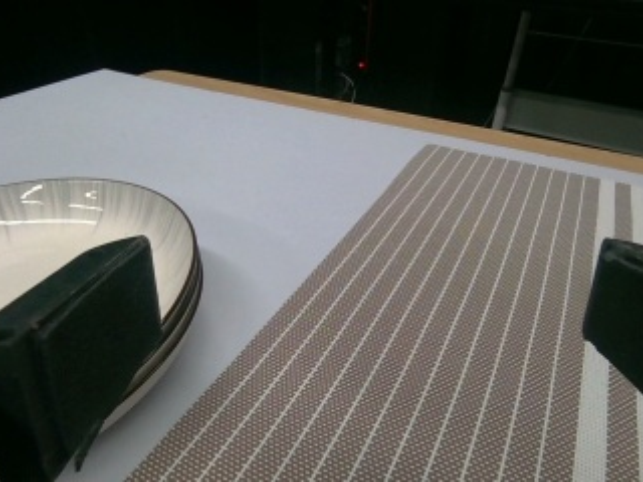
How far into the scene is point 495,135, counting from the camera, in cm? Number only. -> 46.4
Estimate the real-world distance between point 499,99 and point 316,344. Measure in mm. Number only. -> 1579
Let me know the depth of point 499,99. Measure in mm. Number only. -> 1548
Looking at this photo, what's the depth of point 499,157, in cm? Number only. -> 39.1
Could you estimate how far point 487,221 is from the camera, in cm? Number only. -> 30.7
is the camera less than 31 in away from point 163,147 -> Yes
